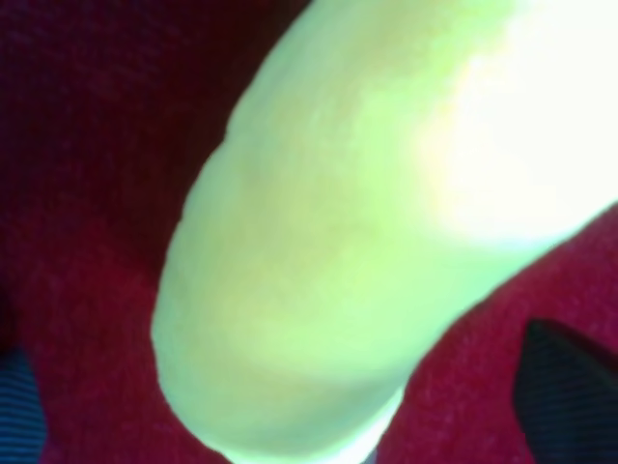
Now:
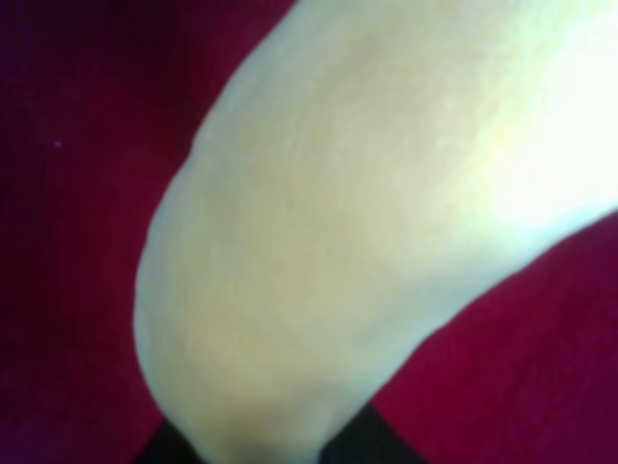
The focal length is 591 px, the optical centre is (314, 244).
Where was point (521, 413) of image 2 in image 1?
out of view
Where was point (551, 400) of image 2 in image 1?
out of view
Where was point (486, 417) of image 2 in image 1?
out of view
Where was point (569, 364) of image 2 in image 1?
out of view
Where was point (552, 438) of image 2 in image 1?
out of view
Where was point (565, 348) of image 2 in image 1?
out of view
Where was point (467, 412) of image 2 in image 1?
out of view
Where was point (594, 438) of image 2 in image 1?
out of view
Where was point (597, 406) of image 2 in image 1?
out of view
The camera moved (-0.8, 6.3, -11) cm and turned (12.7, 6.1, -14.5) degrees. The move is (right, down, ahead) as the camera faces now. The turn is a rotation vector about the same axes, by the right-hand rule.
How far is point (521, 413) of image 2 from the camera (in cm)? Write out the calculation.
Same point in image 1: out of view, so can't triangulate
Depth: about 29.2 cm
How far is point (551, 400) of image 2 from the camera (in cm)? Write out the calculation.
Same point in image 1: out of view, so can't triangulate
Depth: about 29.2 cm
